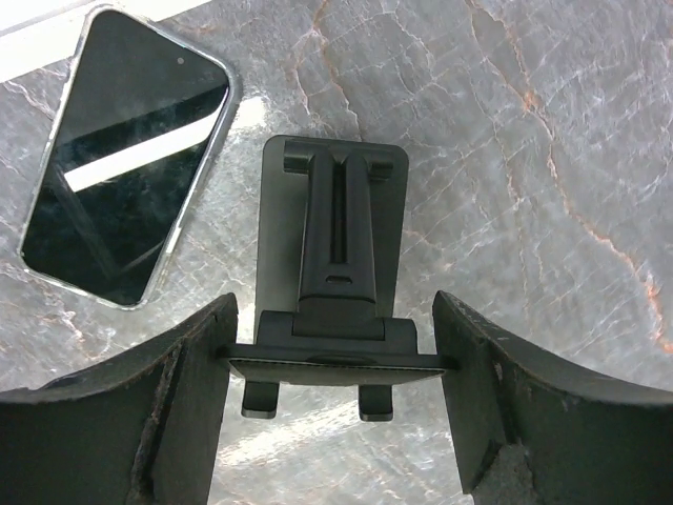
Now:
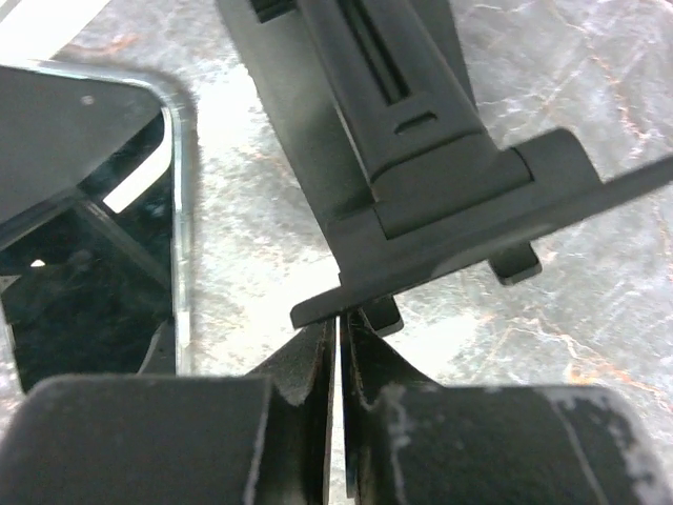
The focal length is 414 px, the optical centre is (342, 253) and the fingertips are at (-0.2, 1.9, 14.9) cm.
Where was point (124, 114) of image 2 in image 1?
[200, 77]
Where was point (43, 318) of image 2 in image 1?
[71, 196]
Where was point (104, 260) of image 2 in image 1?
[140, 169]
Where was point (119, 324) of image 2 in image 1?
[126, 220]
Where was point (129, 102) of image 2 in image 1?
[207, 72]
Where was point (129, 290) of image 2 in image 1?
[146, 197]
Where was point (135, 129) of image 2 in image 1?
[203, 90]
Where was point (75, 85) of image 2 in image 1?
[177, 49]
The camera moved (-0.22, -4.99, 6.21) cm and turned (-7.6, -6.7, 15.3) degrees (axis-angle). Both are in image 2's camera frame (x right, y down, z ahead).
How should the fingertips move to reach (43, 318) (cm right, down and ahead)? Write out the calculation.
Match in image 1: (71, 196)
Lens distortion: small
Corrected for the turn = (71, 196) rotated by (7.6, 6.7, -15.3) degrees = (120, 210)
Parallax in y = 210 − 318 = -108 px
Pixels from centre = 210 − 253 = -43 px
Depth = (focal length × move down − pixels from centre × move ahead) / parallax = (414 × (-4.99) − (-43) × 6.21) / (-108) = (-2065.86 − (-267.03)) / (-108) = -1798.83 / (-108) = 16.7 cm
Right of the camera ≈ -12.3 cm
Down from the camera ≈ 2.6 cm
From the fingertips = (right, down, depth) − fingertips = (-12.3, 2.6, 16.7) − (-0.2, 1.9, 14.9) = (-12.1, 0.7, 1.8) cm
Between the fingers? no
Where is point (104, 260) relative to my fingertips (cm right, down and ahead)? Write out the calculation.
Match in image 1: (140, 169)
Lens distortion: small
Corrected for the turn = (140, 169) rotated by (7.6, 6.7, -15.3) degrees = (171, 166)
Parallax in y = 166 − 260 = -94 px
Pixels from centre = 166 − 253 = -87 px
Depth = (focal length × move down − pixels from centre × move ahead) / parallax = (414 × (-4.99) − (-87) × 6.21) / (-94) = (-2065.86 − (-540.27)) / (-94) = -1525.59 / (-94) = 16.2 cm
Right of the camera = (x − centre x) × depth / focal length = (104 − 342) × 16.2 / 414 = -9.3 cm
Down from the camera = (y − centre y) × depth / focal length = (260 − 253) × 16.2 / 414 = 0.3 cm
From the fingertips = (right, down, depth) − fingertips = (-9.3, 0.3, 16.2) − (-0.2, 1.9, 14.9) = (-9.1, -1.6, 1.3) cm
Between the fingers? no
